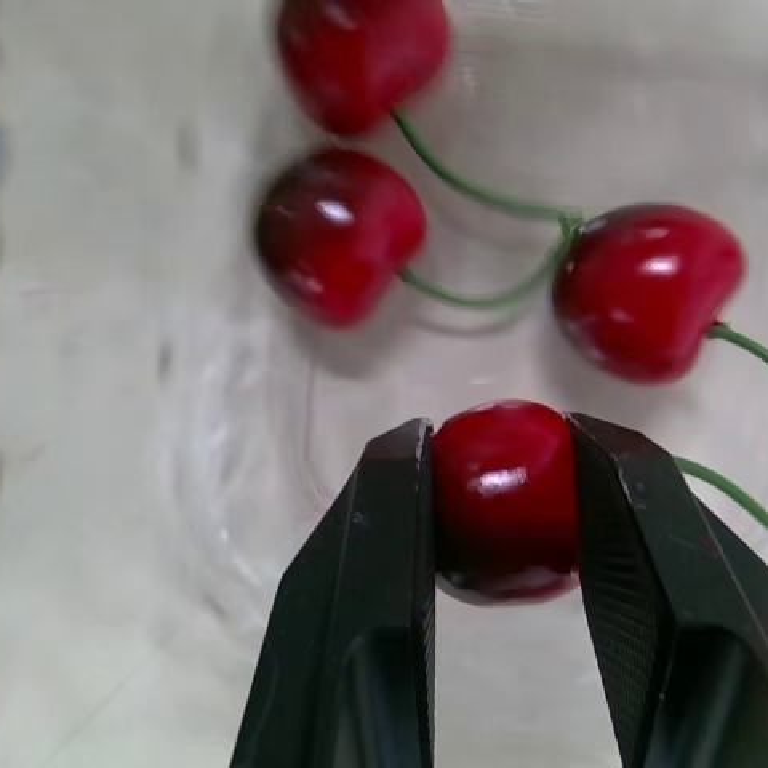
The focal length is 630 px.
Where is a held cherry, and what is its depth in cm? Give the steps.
Position in the image: (506, 498)
Edges: (501, 402), (510, 602)
Apparent size = √((510 − 501)² + (602 − 402)²) = 200 px
Actual size ≈ 2.9 cm
Distance = focal length × actual size ÷ apparent size = 630 × 2.9 ÷ 200 = 9.1 cm
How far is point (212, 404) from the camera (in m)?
0.14
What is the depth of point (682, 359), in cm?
10.5
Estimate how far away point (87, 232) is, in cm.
13.4
